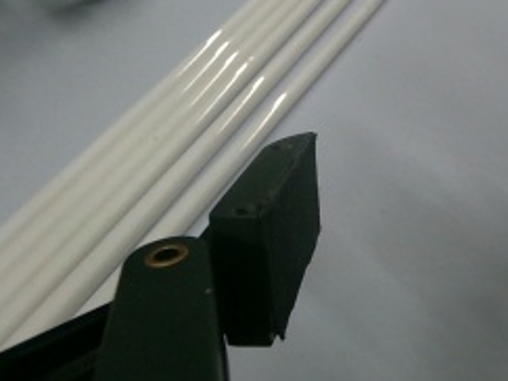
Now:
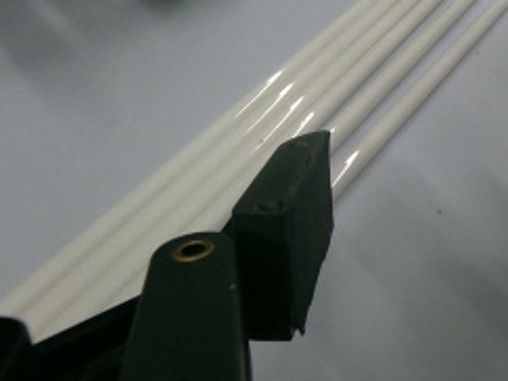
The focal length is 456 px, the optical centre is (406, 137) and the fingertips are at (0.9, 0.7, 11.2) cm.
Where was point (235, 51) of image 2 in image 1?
[138, 53]
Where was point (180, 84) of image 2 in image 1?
[87, 90]
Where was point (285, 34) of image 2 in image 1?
[185, 33]
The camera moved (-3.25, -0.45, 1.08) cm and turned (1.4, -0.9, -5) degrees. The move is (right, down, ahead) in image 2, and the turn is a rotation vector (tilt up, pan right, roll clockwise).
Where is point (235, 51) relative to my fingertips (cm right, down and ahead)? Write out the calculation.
Match in image 1: (138, 53)
Lens distortion: small
Corrected for the turn = (138, 53) rotated by (-1.4, 0.9, 5) degrees = (156, 43)
Disparity in x = 156 - 235 = -79 px
Pixels from centre = 156 - 406 = -250 px
Depth = (focal length * move right - pixels from centre * move ahead) / disparity = (456 * (-3.25) - (-250) * 1.08) / (-79) = (-1482 - (-270)) / (-79) = -1212 / (-79) = 15.3 cm
Right of the camera = (x - centre x) * depth / focal length = (235 - 406) * 15.3 / 456 = -5.7 cm
Down from the camera = (y - centre y) * depth / focal length = (51 - 137) * 15.3 / 456 = -2.9 cm
Offset = (right, down, depth) - fingertips = (-5.7, -2.9, 15.3) - (0.9, 0.7, 11.2) = (-6.6, -3.6, 4.1) cm
Is that point where the fingertips would close? no
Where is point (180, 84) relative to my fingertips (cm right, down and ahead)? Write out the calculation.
Match in image 1: (87, 90)
Lens distortion: small
Corrected for the turn = (87, 90) rotated by (-1.4, 0.9, 5) degrees = (103, 75)
Disparity in x = 103 - 180 = -77 px
Pixels from centre = 103 - 406 = -303 px
Depth = (focal length * move right - pixels from centre * move ahead) / disparity = (456 * (-3.25) - (-303) * 1.08) / (-77) = (-1482 - (-327.24)) / (-77) = -1154.76 / (-77) = 15.0 cm
Right of the camera = (x - centre x) * depth / focal length = (180 - 406) * 15.0 / 456 = -7.4 cm
Down from the camera = (y - centre y) * depth / focal length = (84 - 137) * 15.0 / 456 = -1.7 cm
Offset = (right, down, depth) - fingertips = (-7.4, -1.7, 15.0) - (0.9, 0.7, 11.2) = (-8.3, -2.4, 3.8) cm
Is that point where the fingertips would close? no
